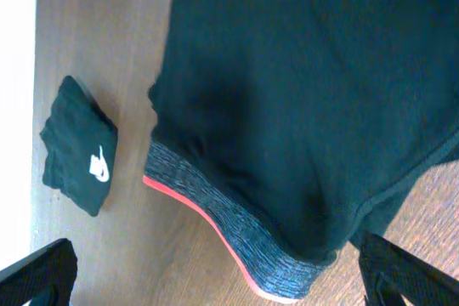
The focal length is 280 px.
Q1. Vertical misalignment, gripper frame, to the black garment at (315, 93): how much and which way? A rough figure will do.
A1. 3 centimeters up

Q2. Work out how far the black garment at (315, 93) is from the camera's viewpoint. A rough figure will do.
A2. 16 centimeters

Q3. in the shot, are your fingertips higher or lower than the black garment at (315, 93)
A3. lower

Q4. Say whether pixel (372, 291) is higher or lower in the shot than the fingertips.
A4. lower

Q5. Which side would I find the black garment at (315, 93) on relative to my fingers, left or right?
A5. right

